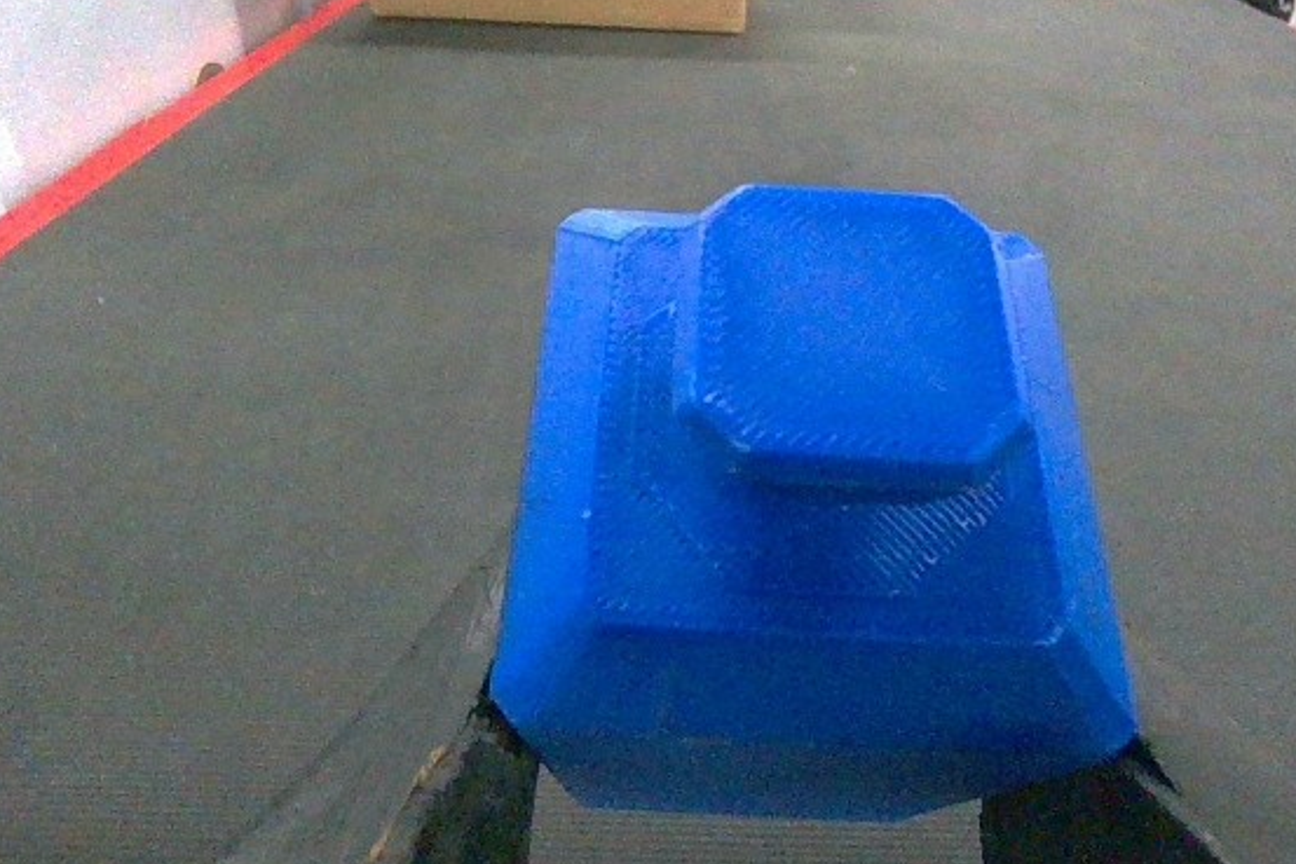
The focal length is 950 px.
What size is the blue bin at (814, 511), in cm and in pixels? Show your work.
Actual size: about 5.4 cm
Endpoints: (814, 190), (814, 816)
Size in pixels = 816 - 190 = 626 px
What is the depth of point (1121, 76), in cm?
105.3
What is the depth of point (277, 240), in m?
0.636
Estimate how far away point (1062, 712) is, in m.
0.067
